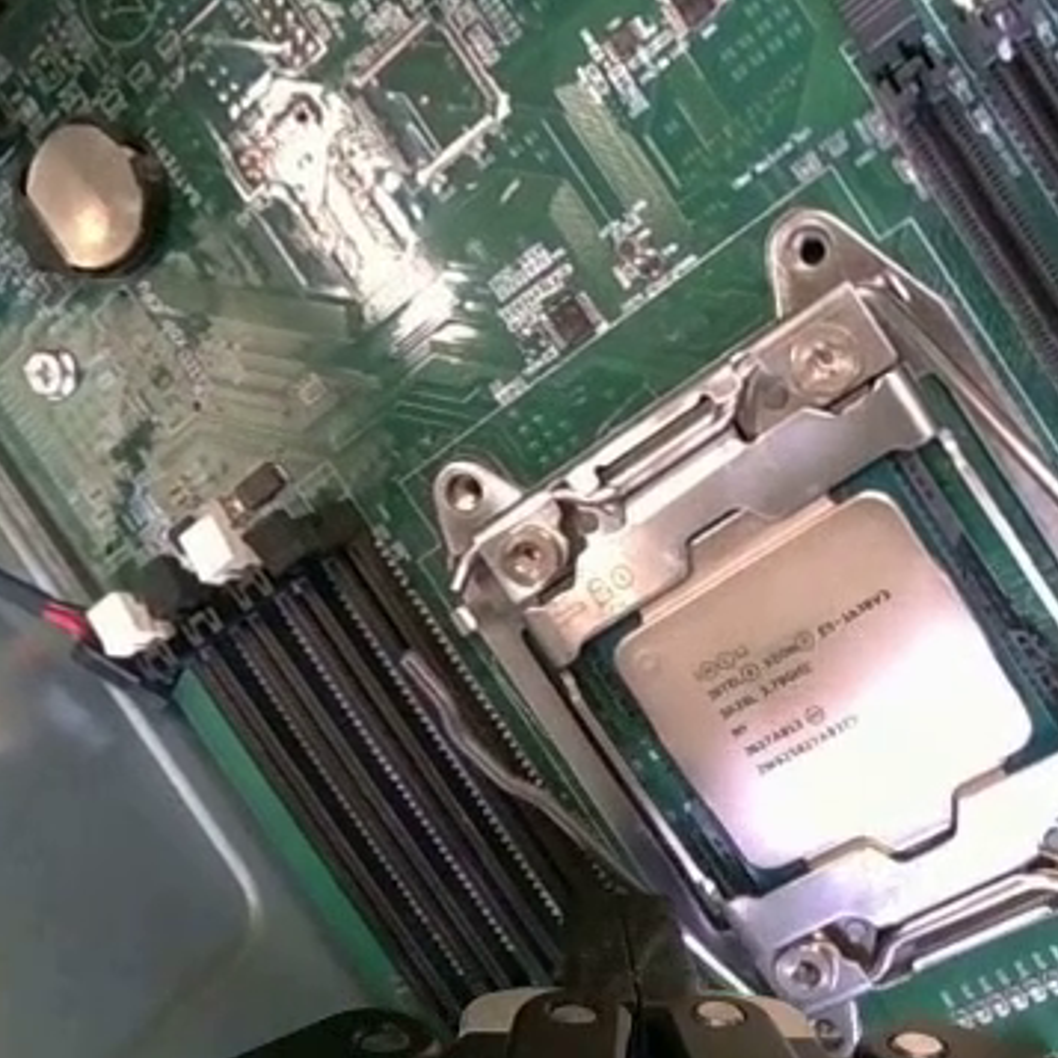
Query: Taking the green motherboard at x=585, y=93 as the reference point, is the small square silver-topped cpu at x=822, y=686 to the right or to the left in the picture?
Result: right
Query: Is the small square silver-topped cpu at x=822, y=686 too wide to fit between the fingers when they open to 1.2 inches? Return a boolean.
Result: true
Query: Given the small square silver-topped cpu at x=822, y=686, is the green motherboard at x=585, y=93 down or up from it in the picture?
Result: up
